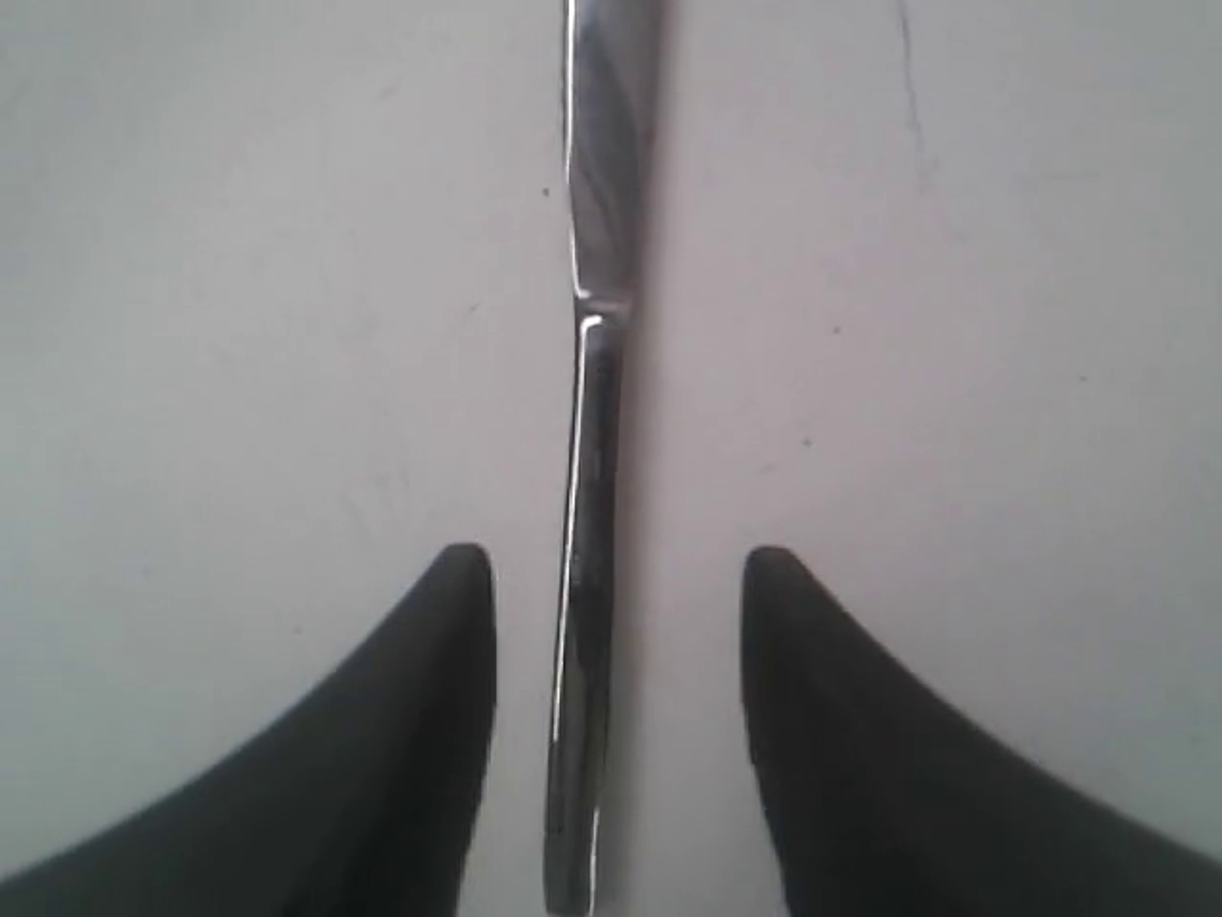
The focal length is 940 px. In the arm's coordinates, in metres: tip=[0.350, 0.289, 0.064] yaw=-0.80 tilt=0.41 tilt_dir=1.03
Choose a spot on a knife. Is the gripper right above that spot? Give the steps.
Knife: pixel (613, 37)
Where the gripper would land: (635, 595)
Error right in the image ≈ -0.007 m
Error up in the image ≈ 0.110 m
Image right, in the arm's axes = (cos(yaw), sin(yaw)) = (cos(-0.80), sin(-0.80)) = (0.697, -0.717)
Image up, in the arm's axes = (-sin(yaw), cos(yaw)) = (0.717, 0.697)
Move = error right × image right + error up × image up = -0.007 × (0.697, -0.717) + 0.110 × (0.717, 0.697) = (0.074, 0.082) m
Target = tip + move = (0.350, 0.289) + (0.074, 0.082) = (0.424, 0.371) m
Length of the move = √(0.074² + 0.082²) = 0.110 m
Lined up (within 0.02 m)? 0.110 ≥ 0.02, so no
